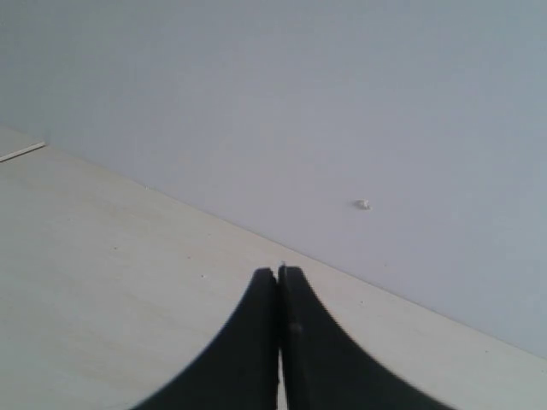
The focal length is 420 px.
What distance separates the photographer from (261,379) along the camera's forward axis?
67 mm

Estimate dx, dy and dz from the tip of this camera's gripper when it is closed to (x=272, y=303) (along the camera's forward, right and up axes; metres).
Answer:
(-0.025, -0.002, 0.006)

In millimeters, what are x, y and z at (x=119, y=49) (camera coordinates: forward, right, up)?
(581, -209, 186)

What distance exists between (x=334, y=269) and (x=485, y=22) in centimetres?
41.3

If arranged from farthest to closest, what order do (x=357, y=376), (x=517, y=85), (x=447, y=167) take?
(x=447, y=167)
(x=517, y=85)
(x=357, y=376)

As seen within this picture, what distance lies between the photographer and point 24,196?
1.755 feet

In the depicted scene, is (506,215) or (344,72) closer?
(344,72)

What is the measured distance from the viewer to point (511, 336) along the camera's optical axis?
680 mm

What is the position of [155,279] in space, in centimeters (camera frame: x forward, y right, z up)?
(49.3, -13.6, -10.9)

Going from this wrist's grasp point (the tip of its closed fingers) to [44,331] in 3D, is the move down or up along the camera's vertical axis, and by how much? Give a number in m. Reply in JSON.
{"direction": "down", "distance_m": 0.095}

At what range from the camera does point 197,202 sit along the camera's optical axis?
2.211 ft

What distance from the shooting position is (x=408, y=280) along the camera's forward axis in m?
0.67

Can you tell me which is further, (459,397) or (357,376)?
(459,397)

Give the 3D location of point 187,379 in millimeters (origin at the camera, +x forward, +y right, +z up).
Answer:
(67, -13, -31)

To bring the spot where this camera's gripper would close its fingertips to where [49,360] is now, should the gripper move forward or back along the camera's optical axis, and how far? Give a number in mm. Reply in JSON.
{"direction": "forward", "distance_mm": 227}

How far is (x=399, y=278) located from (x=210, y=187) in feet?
1.08

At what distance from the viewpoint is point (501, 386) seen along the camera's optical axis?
59.1cm

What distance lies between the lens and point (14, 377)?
32.1 cm

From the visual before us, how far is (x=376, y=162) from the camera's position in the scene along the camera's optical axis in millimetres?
587

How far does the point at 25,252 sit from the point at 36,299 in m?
0.07

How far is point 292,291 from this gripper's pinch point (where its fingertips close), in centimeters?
2.2

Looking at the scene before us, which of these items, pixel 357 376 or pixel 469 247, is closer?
pixel 357 376

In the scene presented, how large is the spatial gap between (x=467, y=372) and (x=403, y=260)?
0.562 ft

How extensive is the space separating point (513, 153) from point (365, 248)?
24.2 cm

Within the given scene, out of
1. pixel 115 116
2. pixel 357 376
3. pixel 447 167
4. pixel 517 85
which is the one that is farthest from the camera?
pixel 115 116

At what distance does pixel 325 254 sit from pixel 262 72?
0.989 feet

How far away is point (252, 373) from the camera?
0.07m
